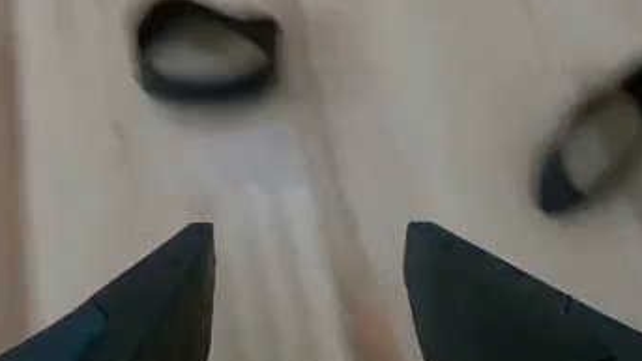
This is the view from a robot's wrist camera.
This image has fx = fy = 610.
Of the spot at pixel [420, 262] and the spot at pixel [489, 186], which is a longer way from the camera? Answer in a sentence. Between the spot at pixel [489, 186] and the spot at pixel [420, 262], the one that lies farther from the camera is the spot at pixel [489, 186].
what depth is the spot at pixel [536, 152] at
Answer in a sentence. Relative to the camera, the spot at pixel [536, 152] sits at a depth of 197 mm.
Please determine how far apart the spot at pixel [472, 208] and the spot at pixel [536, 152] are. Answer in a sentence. The spot at pixel [536, 152] lies at a distance from the spot at pixel [472, 208] of about 29 mm.
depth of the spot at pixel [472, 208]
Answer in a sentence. The depth of the spot at pixel [472, 208] is 190 mm.
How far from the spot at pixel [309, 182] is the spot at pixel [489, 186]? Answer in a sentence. distance from the spot at pixel [489, 186] to the spot at pixel [309, 182] is roughly 55 mm
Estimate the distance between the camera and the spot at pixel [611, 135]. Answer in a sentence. From the viewpoint of this photo, the spot at pixel [611, 135] is 189 mm away.
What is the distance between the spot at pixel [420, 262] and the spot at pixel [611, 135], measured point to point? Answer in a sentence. The distance of the spot at pixel [420, 262] from the spot at pixel [611, 135] is about 116 mm.
